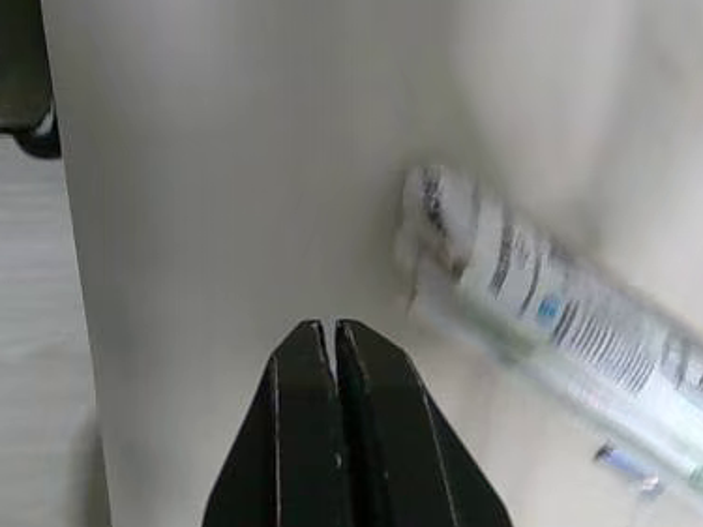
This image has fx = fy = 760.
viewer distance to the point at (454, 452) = 0.076 meters
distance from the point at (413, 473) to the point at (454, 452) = 0.006 meters
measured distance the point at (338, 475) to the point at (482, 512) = 0.013 meters
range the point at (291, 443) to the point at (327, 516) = 0.010 meters
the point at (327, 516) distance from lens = 0.067 meters
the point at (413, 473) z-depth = 0.072 meters
